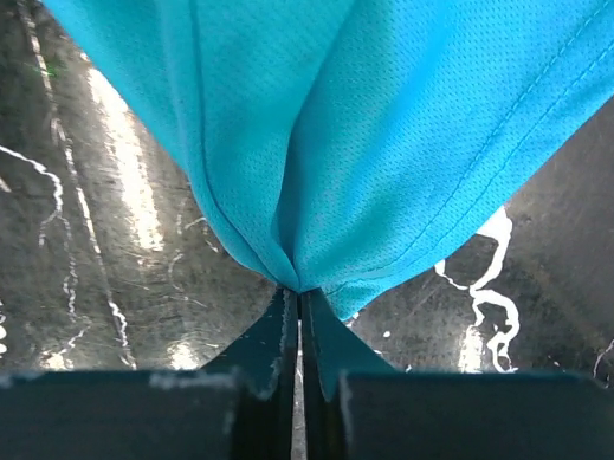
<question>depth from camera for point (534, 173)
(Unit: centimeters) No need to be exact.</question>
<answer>14 centimeters.</answer>
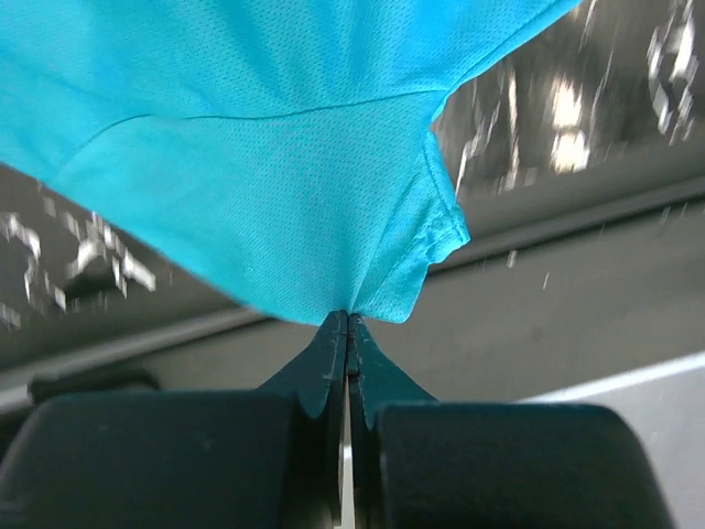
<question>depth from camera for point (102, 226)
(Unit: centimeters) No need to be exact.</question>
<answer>20 centimeters.</answer>
